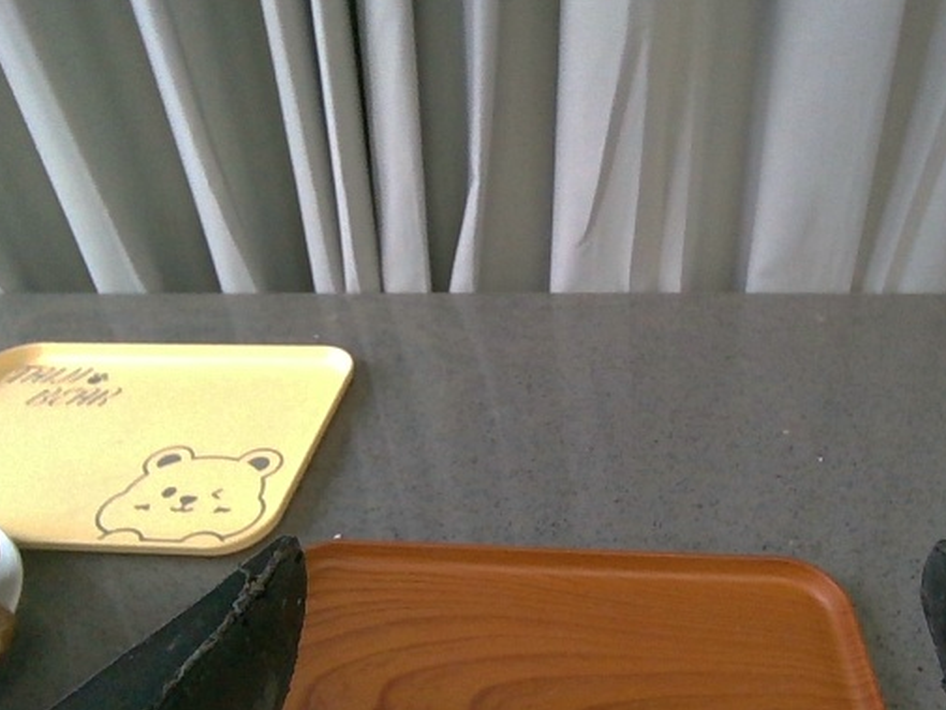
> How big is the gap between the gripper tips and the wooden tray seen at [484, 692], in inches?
roughly 11.0 inches
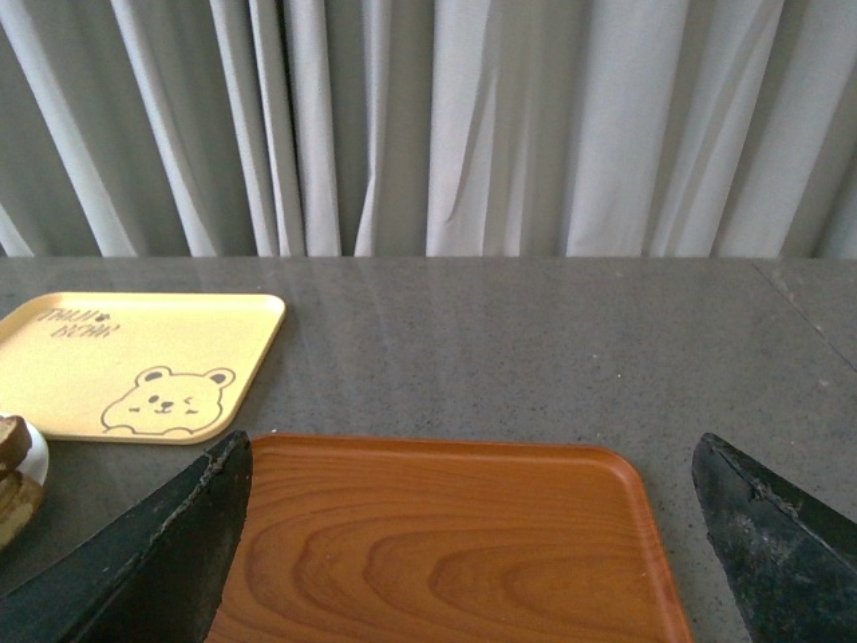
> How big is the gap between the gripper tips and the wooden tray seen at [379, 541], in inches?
roughly 11.0 inches
